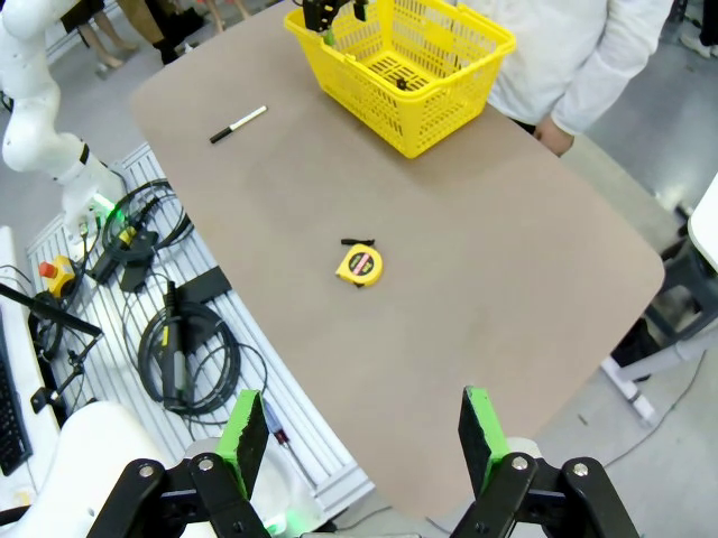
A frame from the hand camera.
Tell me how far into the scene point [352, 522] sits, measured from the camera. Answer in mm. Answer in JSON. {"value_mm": 1156}
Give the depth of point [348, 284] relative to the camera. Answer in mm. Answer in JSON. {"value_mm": 640}
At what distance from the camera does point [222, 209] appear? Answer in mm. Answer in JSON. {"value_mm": 764}
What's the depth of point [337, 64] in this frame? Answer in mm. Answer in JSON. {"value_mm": 625}
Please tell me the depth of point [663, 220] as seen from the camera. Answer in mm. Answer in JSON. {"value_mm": 1403}
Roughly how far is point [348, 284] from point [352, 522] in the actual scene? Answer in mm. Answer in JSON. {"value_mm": 924}
